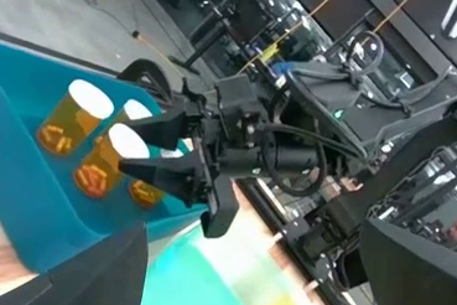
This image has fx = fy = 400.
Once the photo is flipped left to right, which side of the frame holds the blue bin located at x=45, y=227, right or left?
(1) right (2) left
1
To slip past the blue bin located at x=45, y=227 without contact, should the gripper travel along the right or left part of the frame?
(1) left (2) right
2
